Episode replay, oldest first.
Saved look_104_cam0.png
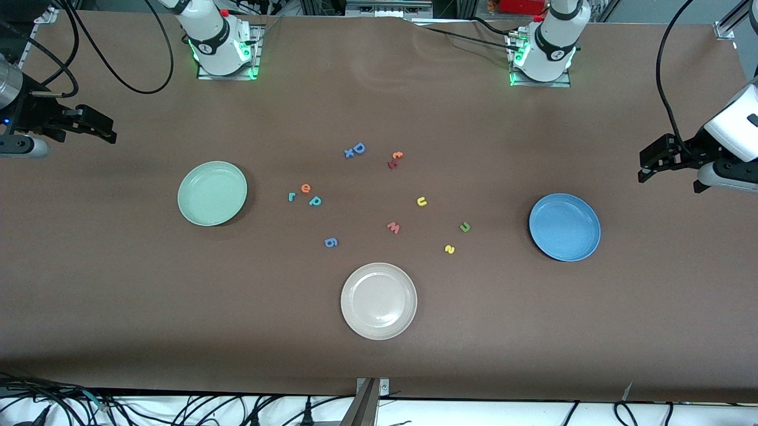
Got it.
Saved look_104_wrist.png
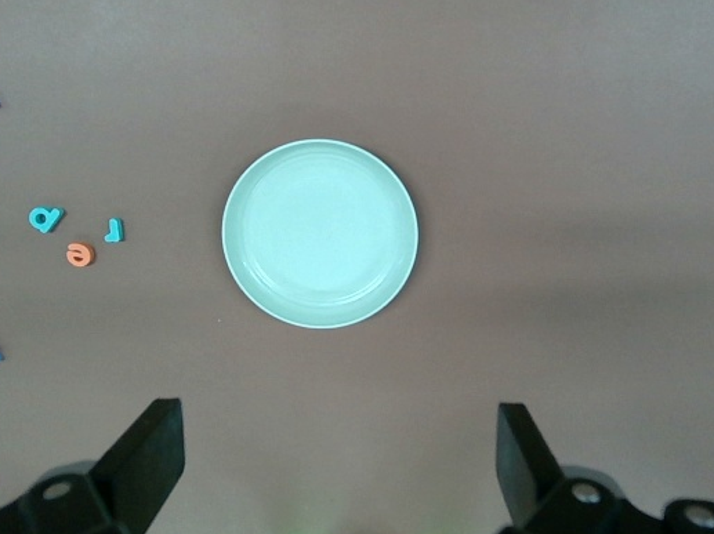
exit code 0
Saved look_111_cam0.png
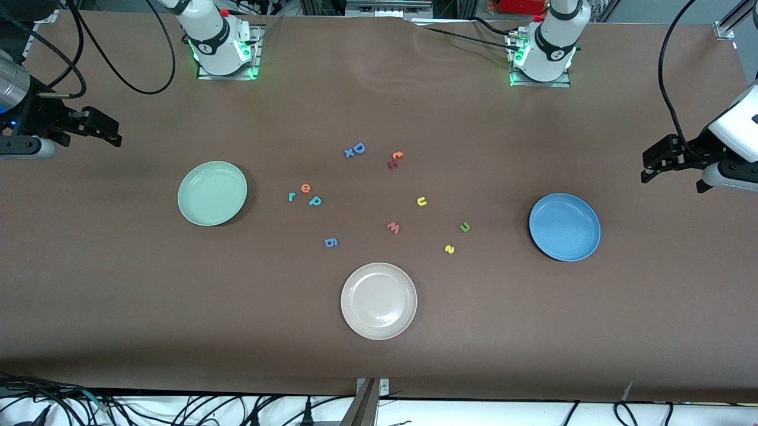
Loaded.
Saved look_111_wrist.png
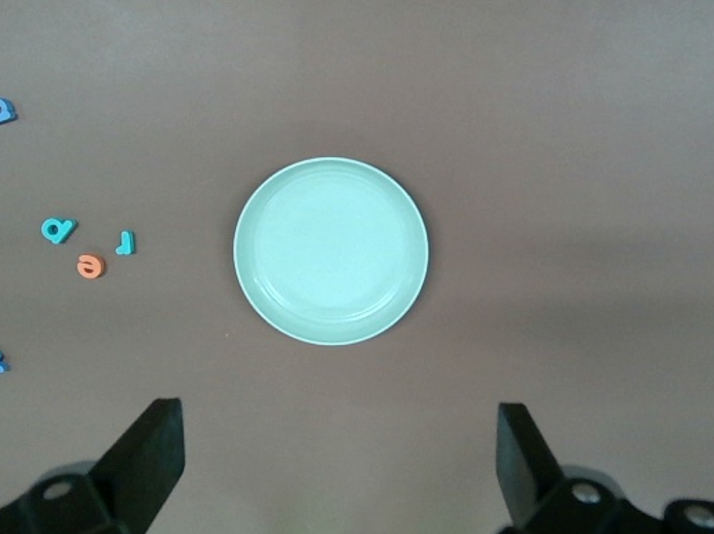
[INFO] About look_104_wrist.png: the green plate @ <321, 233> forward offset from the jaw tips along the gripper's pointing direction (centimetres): 40.4
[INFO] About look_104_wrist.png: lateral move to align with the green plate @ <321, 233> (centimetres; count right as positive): -4.8
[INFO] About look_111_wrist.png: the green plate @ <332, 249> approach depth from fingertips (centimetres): 40.5
